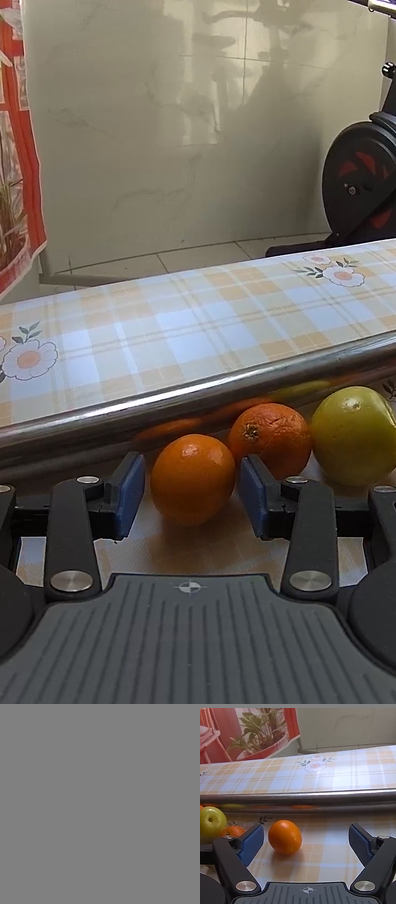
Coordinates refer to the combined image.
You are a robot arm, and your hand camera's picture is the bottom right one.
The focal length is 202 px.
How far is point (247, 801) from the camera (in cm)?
27.1
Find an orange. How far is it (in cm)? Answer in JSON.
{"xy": [285, 840], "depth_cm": 20.3}
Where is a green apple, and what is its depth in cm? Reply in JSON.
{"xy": [210, 821], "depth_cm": 23.5}
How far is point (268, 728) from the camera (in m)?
1.036
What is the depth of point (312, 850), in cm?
21.4
